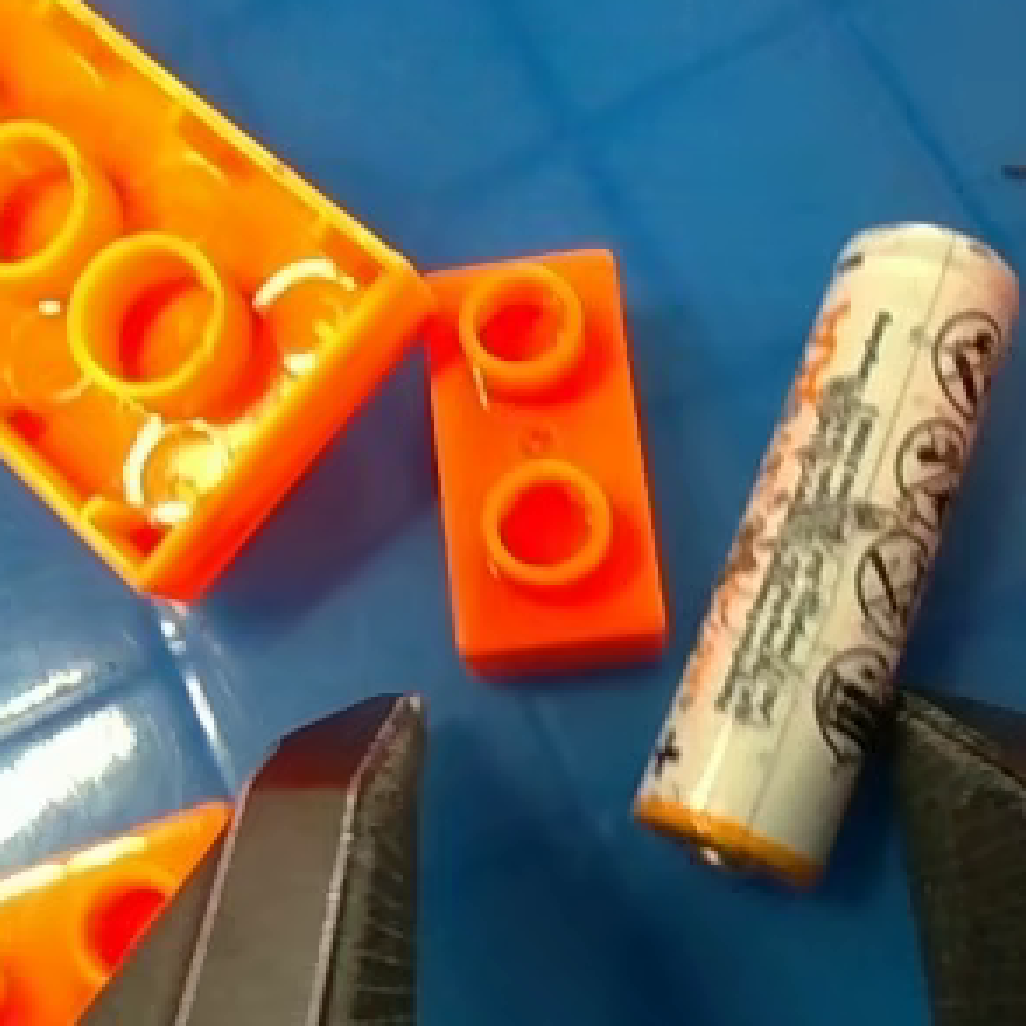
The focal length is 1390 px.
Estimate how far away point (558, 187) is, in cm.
12.6
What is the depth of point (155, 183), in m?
0.115
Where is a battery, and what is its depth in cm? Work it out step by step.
Location: (789, 674)
Opposite edges: (719, 864), (958, 232)
Span in the image = √((958 − 719)² + (864 − 232)²) = 676 px
True span ≈ 5.2 cm
Distance from the camera = focal length × true span ÷ span in the image = 1390 × 5.2 ÷ 676 = 10.7 cm
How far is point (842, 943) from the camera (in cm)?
10.6
